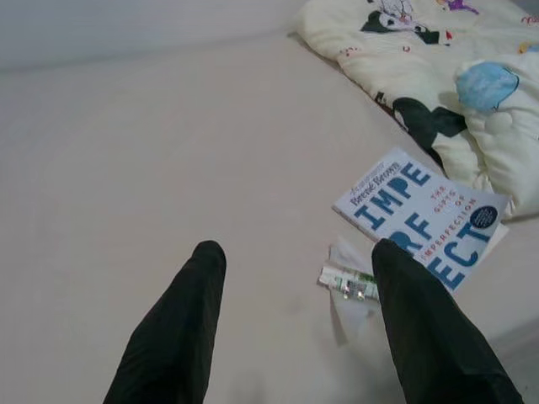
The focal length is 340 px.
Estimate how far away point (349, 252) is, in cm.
42.7
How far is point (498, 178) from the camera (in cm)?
45.7
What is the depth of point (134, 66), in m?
0.792
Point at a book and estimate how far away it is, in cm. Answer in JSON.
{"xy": [439, 219], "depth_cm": 44.7}
